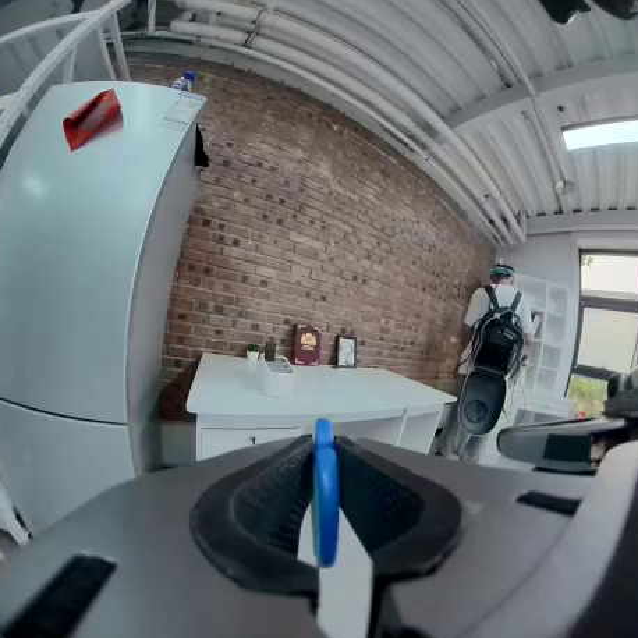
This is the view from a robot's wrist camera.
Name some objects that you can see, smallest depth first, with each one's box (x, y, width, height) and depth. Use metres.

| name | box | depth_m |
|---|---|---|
| white plastic container | [258, 355, 37, 42] | 0.650 |
| dark red book | [293, 325, 29, 40] | 1.181 |
| black backpack | [471, 284, 53, 92] | 1.286 |

